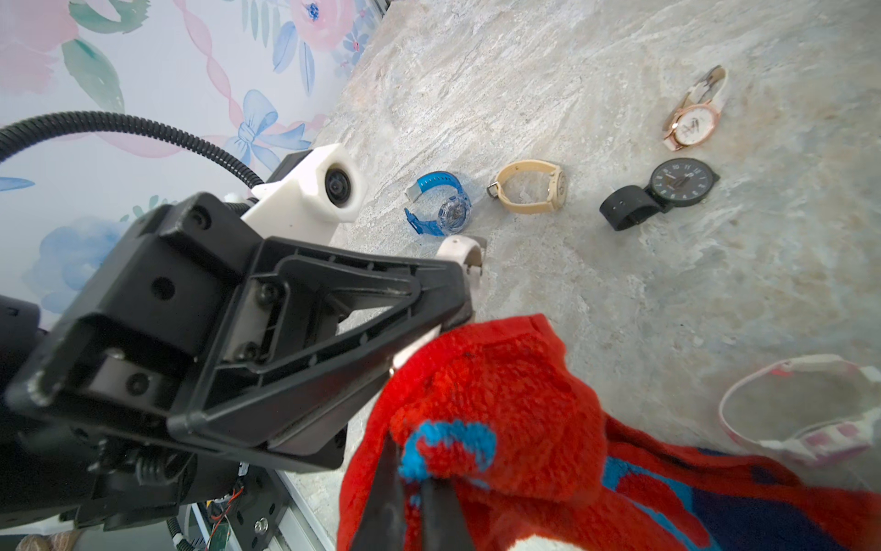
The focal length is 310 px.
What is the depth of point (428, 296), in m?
0.09
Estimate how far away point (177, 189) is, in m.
0.51
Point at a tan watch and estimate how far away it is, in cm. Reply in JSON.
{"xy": [530, 165], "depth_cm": 31.2}
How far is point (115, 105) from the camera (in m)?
0.43
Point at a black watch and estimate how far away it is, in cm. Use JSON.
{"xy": [683, 178], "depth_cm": 24.4}
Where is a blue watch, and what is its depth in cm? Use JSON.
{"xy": [454, 213], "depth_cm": 32.4}
